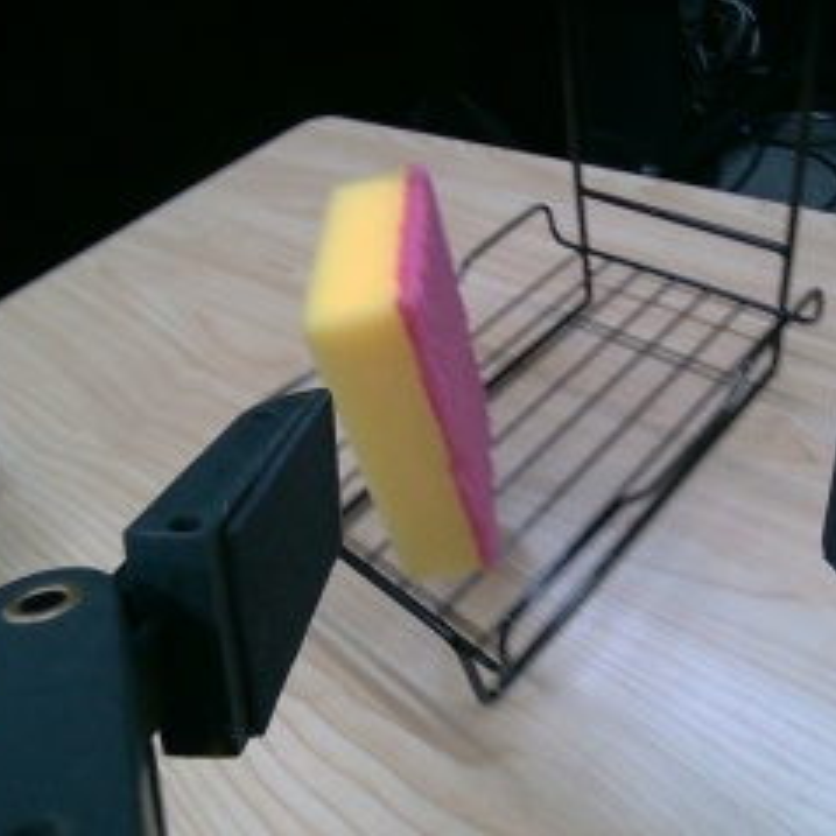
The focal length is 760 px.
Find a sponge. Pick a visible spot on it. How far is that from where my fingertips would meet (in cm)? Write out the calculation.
Where the fingertips would meet: pixel (583, 460), depth: about 11.2 cm
Sponge: pixel (386, 386), depth: about 18.7 cm
Ahead = object depth - fingertip depth = 18.7 - 11.2 = 7.5 cm
Right of the fingertips: about -4.2 cm
Down from the fingertips: about -1.4 cm
Total distance = sqrt(ahead^2 + right^2 + down^2) = sqrt(7.5^2 + (-4.2)^2 + (-1.4)^2) = 8.7 cm
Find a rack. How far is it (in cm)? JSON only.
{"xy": [694, 225], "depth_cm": 32.2}
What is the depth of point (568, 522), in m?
0.300
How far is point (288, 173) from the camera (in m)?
0.577
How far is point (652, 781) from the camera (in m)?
0.226
